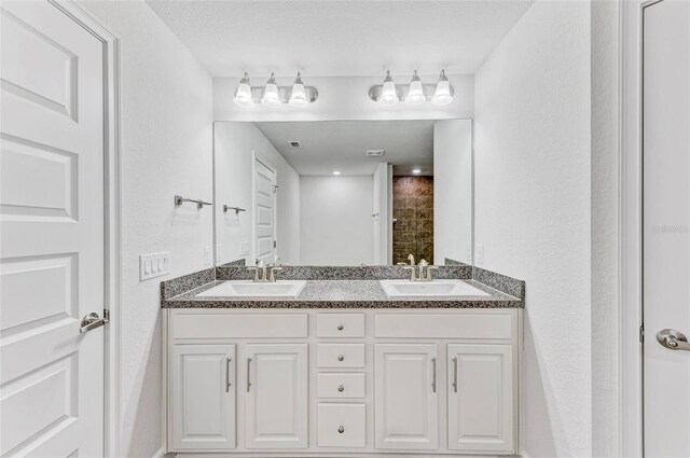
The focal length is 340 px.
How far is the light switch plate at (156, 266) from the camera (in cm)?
154.9
